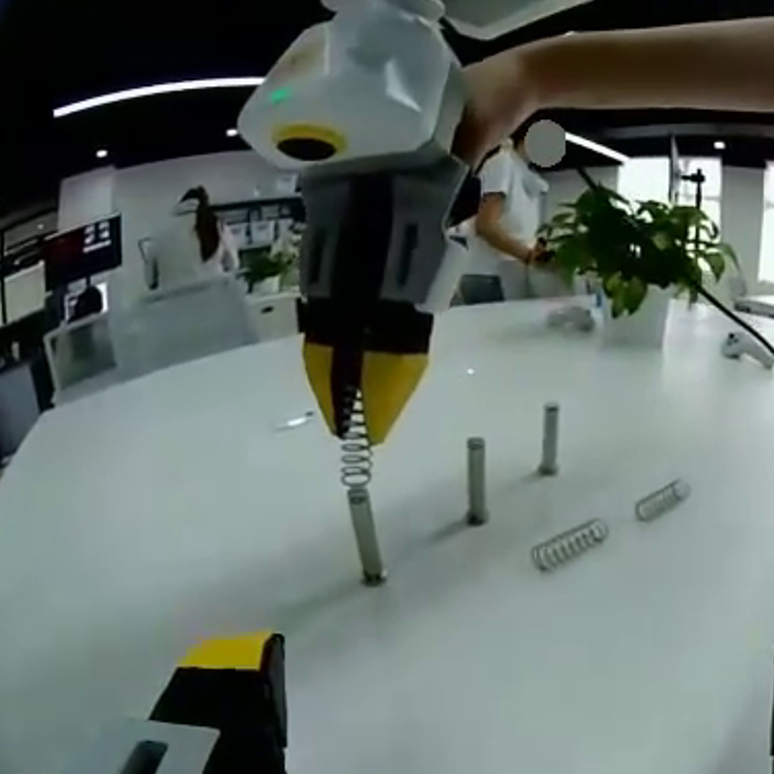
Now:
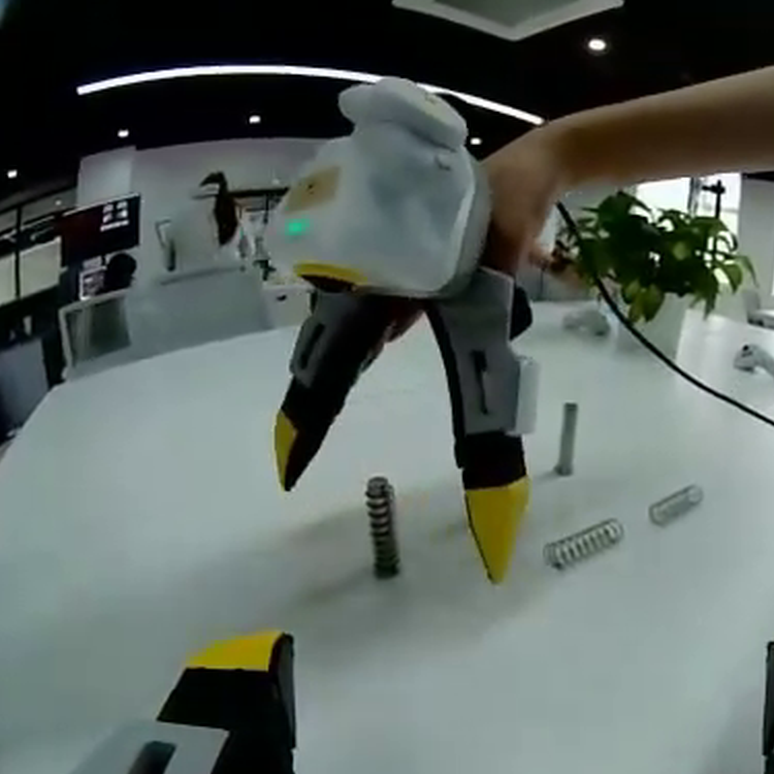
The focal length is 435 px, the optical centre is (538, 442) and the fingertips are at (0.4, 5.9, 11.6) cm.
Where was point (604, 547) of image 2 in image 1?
[589, 547]
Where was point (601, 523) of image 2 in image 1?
[586, 523]
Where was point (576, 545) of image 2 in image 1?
[561, 547]
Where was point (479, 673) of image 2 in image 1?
[469, 678]
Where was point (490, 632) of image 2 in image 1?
[480, 636]
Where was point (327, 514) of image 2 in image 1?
[314, 527]
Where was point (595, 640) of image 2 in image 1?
[583, 642]
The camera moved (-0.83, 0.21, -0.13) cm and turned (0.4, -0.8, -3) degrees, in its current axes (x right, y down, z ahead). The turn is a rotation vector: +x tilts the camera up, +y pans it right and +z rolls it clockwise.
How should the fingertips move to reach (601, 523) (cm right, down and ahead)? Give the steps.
Match in image 1: (586, 523)
Lens distortion: small
Without the rotation = (586, 523) rotated by (-0.4, 0.8, 3) degrees = (588, 529)
Disparity in x = 588 - 601 = -13 px
Pixels from centre = 588 - 538 = 50 px
Depth = (focal length * move right - pixels from centre * move ahead) / disparity = (435 * (-0.83) - 50 * (-0.13)) / (-13) = (-361.05 - (-6.5)) / (-13) = -354.55 / (-13) = 27.3 cm
Right of the camera = (x - centre x) * depth / focal length = (601 - 538) * 27.3 / 435 = 4.0 cm
Down from the camera = (y - centre y) * depth / focal length = (523 - 442) * 27.3 / 435 = 5.1 cm
From the fingertips = (right, down, depth) - fingertips = (4.0, 5.1, 27.3) - (0.4, 5.9, 11.6) = (3.6, -0.8, 15.7) cm
Between the fingers? no
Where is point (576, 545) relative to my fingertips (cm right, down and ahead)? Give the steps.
Match in image 1: (561, 547)
Lens distortion: small
Without the rotation = (561, 547) rotated by (-0.4, 0.8, 3) degrees = (562, 552)
Disparity in x = 562 - 576 = -14 px
Pixels from centre = 562 - 538 = 24 px
Depth = (focal length * move right - pixels from centre * move ahead) / disparity = (435 * (-0.83) - 24 * (-0.13)) / (-14) = (-361.05 - (-3.12)) / (-14) = -357.93 / (-14) = 25.6 cm
Right of the camera ≈ 2.3 cm
Down from the camera ≈ 6.2 cm
From the fingertips = (right, down, depth) - fingertips = (2.3, 6.2, 25.6) - (0.4, 5.9, 11.6) = (1.9, 0.3, 14.0) cm
Between the fingers? no
